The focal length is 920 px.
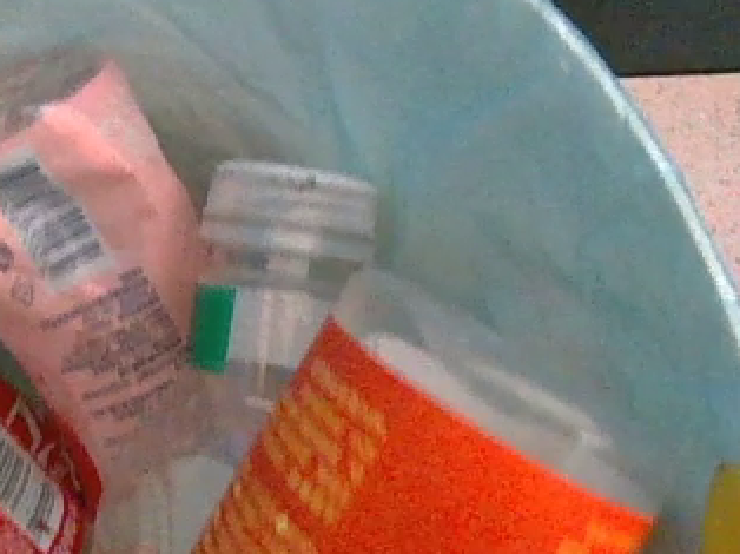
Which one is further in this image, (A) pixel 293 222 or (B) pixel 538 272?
(A) pixel 293 222

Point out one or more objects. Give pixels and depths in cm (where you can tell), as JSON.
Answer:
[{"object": "orange-labelled bottle", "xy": [401, 552]}, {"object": "pink-labelled bottle", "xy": [57, 255], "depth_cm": 20.8}]

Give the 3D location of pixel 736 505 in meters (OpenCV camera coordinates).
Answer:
(0.034, 0.021, 0.090)

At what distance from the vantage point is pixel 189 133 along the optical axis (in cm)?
23.8

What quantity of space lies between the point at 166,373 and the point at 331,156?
0.068 meters

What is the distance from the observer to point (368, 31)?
181mm

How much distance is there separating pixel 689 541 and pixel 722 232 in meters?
0.437

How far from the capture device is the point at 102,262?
212mm

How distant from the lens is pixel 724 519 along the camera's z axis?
0.307ft

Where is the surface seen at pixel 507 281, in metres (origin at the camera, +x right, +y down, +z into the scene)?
(0.025, 0.001, 0.174)

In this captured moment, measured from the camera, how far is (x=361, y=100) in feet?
0.632

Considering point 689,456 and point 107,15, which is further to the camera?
point 107,15

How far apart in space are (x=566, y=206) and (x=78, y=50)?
13.6cm

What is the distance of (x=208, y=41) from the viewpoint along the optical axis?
0.213 m

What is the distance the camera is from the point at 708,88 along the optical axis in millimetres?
593

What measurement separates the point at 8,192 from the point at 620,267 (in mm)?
132

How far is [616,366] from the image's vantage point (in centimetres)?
15.3
